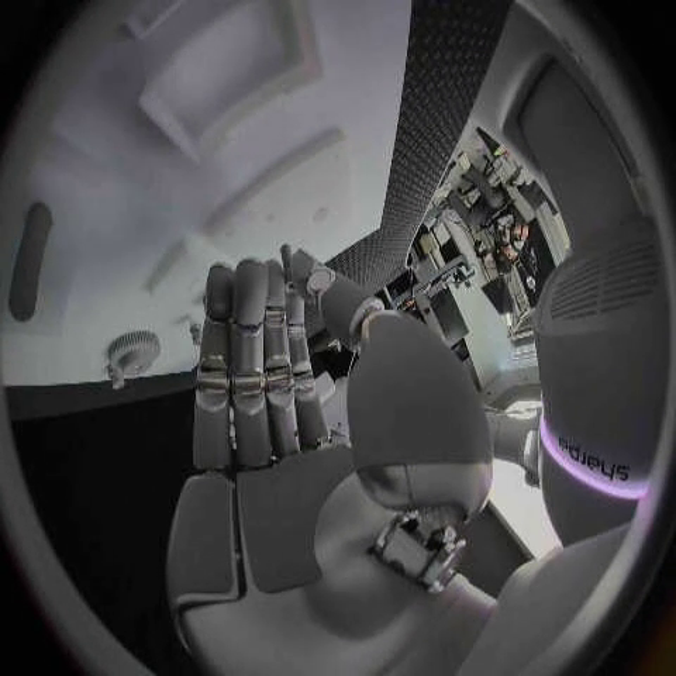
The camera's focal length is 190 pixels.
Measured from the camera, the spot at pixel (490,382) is two hundred fifty-three centimetres away.
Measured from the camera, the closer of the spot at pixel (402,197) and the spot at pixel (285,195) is the spot at pixel (285,195).
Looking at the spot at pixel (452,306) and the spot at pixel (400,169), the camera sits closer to the spot at pixel (400,169).
